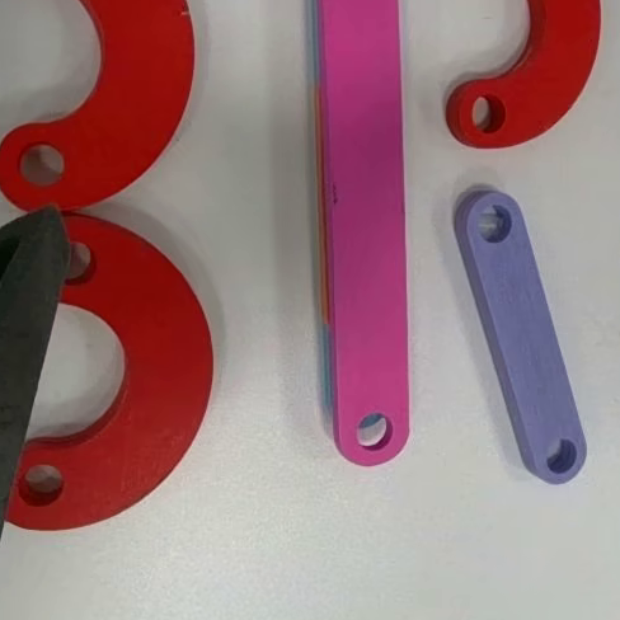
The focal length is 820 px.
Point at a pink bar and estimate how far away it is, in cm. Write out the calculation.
Position in the image: (360, 14)
Edge pixels: (322, 197), (403, 194)
Size in the image = √((403 − 322)² + (197 − 194)²) = 81 px
Actual size ≈ 2.1 cm
Distance = focal length × actual size / size in the image = 820 × 2.1 / 81 = 21.3 cm
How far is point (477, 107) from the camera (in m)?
0.219
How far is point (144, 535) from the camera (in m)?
0.200
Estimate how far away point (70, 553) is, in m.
0.194
